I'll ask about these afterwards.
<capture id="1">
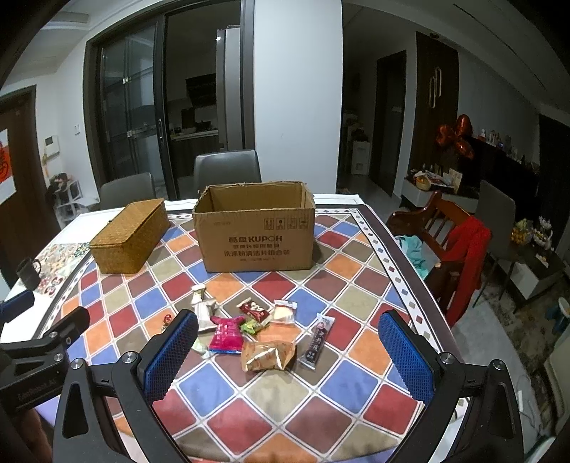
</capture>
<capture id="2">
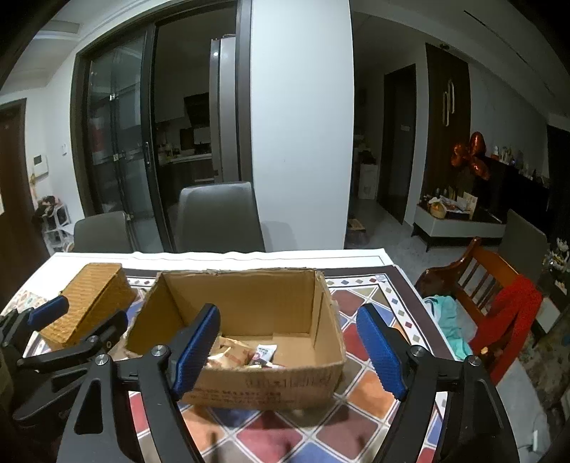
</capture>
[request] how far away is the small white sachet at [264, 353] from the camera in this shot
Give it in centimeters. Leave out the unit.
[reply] 31.8
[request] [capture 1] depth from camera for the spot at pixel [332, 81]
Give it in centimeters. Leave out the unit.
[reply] 115.4
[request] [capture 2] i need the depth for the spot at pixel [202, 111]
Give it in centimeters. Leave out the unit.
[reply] 280.1
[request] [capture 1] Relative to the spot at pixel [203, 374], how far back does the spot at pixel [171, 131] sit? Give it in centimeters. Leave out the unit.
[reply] 286.9
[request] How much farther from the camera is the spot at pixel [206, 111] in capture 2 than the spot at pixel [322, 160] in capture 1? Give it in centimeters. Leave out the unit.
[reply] 131.1
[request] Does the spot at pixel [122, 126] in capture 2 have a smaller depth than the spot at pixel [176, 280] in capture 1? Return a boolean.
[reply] False
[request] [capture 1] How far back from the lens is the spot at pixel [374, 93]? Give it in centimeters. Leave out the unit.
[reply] 270.1
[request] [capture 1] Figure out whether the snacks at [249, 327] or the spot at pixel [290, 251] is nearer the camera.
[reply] snacks at [249, 327]
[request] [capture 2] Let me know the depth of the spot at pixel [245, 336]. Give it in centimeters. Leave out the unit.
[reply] 35.8
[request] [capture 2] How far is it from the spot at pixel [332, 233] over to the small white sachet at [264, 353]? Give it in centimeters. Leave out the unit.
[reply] 122.9
